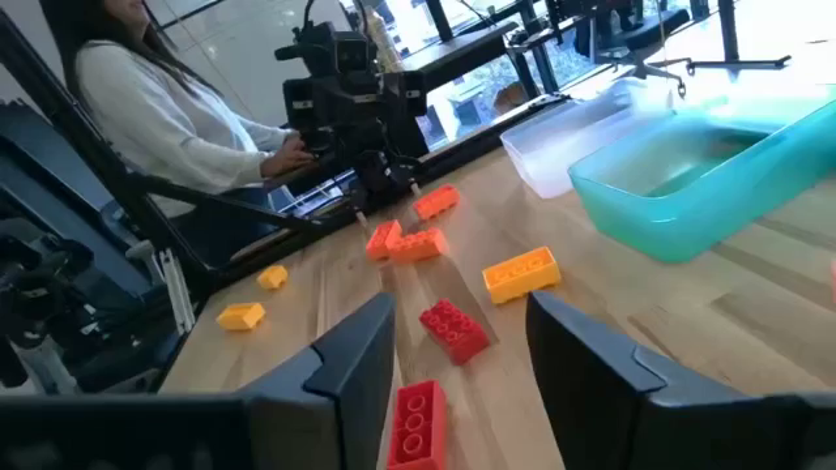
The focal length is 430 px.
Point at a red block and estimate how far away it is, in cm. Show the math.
Location: (457, 332)
Endpoints: (439, 342), (469, 317)
Size in the image = sqrt((469 - 439)^2 + (342 - 317)^2) = 39 px
Physical size: about 3.2 cm
Distance from the camera = focal length * physical size / size in the image = 430 * 3.2 / 39 = 35.3 cm
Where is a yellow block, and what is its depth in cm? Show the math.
Location: (242, 315)
Endpoints: (218, 316), (263, 316)
Size in the image = 263 - 218 = 45 px
Physical size: about 6.2 cm
Distance from the camera = focal length * physical size / size in the image = 430 * 6.2 / 45 = 59.2 cm
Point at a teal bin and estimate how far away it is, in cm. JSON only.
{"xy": [721, 144], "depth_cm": 44.1}
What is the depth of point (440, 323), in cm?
36.5
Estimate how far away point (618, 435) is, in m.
0.065
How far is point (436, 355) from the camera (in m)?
0.366
